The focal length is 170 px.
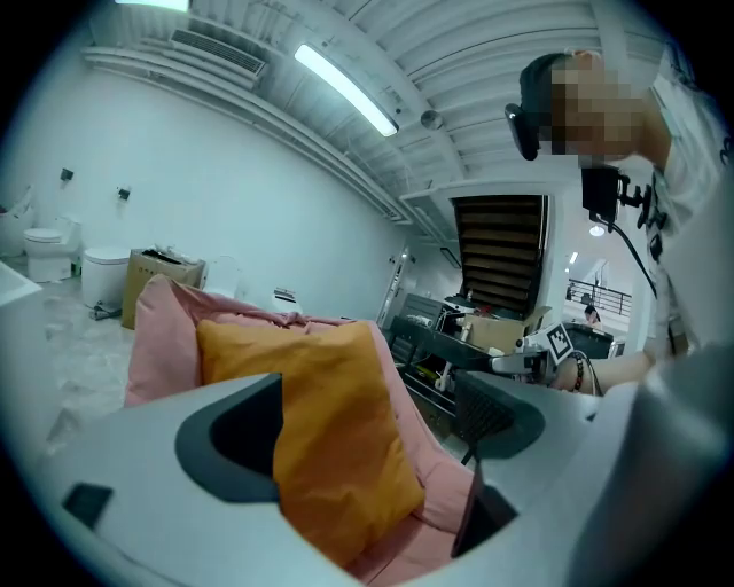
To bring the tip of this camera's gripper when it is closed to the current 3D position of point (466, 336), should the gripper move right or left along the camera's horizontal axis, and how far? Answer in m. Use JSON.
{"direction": "right", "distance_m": 0.854}

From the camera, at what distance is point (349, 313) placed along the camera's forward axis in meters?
3.15

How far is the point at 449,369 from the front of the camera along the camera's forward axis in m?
1.30

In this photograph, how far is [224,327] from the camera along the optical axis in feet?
0.79

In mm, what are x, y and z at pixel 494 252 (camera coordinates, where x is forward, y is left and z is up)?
(2369, -1993, 620)

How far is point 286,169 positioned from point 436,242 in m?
3.31

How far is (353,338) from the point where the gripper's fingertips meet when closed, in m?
0.28

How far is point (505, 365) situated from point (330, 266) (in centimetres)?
270.2

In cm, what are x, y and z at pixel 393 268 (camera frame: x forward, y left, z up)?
(368.3, -53.3, 49.4)

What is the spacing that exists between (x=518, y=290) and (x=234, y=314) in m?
3.56

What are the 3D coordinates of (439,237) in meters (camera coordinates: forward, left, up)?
(3.440, -1.496, 1.144)

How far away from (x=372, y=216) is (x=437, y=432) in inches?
128.82

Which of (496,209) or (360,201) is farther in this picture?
(360,201)

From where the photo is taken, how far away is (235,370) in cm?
20.6

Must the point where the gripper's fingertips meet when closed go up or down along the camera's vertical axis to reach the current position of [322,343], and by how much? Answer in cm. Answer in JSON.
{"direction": "down", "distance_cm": 4.4}

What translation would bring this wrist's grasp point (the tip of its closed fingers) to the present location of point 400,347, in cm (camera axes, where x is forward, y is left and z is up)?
(191.4, -37.5, -62.9)

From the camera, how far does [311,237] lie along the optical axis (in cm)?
242.1

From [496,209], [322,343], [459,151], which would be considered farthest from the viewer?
[496,209]

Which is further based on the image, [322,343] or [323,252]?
[323,252]

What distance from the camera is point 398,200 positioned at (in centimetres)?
276.1

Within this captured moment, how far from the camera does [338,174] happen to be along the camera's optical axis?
227.9cm

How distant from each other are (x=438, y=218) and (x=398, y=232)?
91.4 centimetres

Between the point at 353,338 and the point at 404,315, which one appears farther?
the point at 404,315

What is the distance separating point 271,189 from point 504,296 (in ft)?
13.32

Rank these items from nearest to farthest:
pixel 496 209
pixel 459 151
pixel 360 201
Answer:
1. pixel 459 151
2. pixel 496 209
3. pixel 360 201

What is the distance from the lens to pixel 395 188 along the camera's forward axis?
2724 mm

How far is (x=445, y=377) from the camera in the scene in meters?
1.31
